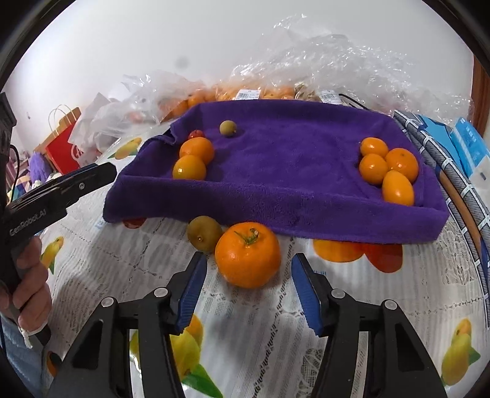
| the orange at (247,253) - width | 3.9 centimeters. |
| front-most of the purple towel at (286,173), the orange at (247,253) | The orange. |
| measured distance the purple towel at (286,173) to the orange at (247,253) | 11.1 centimeters. |
